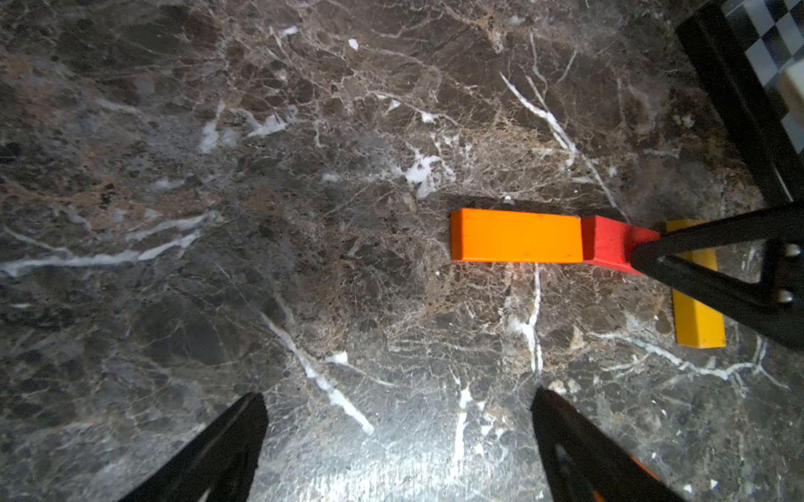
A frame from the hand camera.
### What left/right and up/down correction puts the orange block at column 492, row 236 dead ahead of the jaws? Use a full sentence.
The lateral and vertical move bringing the gripper in line with the orange block at column 492, row 236 is 2.3 inches to the right and 0.6 inches up.

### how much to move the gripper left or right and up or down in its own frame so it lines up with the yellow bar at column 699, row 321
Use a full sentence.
In the end effector's frame, pointing the fingers straight at the yellow bar at column 699, row 321 calls for a shift of 8.9 inches to the right and 2.2 inches down.

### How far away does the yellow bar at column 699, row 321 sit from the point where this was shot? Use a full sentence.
The yellow bar at column 699, row 321 sits 8.2 inches from the camera.

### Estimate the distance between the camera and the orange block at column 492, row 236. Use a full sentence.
From the look of it, the orange block at column 492, row 236 is 6.6 inches from the camera.

